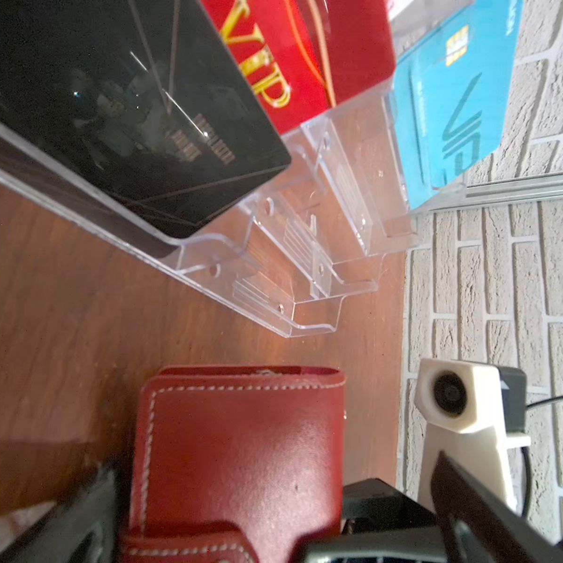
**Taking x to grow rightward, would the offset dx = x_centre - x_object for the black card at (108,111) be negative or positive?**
positive

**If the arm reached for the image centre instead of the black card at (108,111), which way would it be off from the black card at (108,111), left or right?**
right

